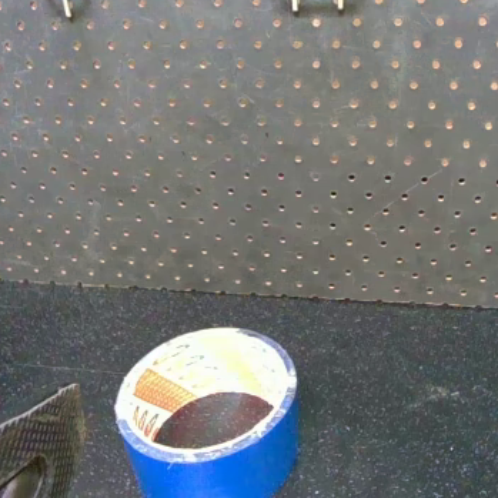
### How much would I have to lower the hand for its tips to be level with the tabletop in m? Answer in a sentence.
The drop is 0.156 m.

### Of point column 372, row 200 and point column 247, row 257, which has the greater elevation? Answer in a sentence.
It's point column 372, row 200.

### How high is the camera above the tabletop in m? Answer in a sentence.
The camera is at 0.233 m.

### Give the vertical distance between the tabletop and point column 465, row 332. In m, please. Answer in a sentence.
It's 0.000 m up.

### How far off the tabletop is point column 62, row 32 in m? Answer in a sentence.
Its height is 0.199 m.

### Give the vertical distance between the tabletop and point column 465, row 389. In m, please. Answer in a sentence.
Its height is 0.000 m.

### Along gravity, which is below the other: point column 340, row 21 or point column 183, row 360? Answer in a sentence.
It's point column 183, row 360.

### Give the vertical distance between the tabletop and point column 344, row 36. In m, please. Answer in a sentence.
Its height is 0.194 m.

